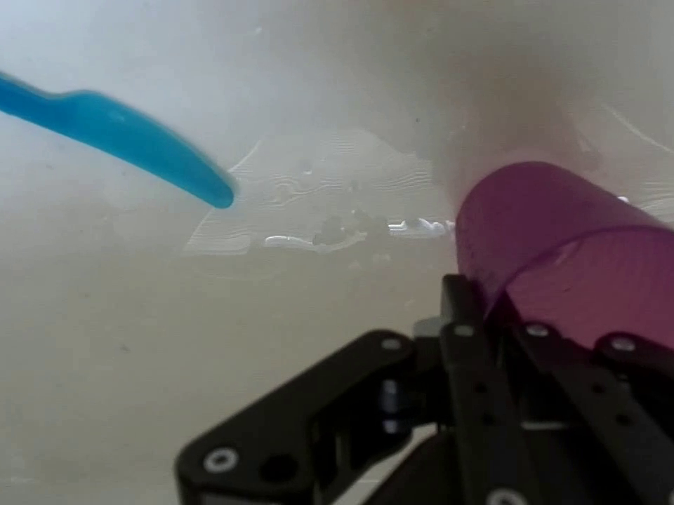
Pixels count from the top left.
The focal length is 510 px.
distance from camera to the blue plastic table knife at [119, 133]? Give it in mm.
225 mm
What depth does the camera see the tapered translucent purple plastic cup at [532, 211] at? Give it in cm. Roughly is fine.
15 cm
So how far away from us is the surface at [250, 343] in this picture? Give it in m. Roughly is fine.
0.28 m
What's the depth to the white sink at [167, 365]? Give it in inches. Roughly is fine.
11 in
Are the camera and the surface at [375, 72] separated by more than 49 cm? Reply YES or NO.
NO
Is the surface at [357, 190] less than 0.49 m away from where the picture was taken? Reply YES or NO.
YES
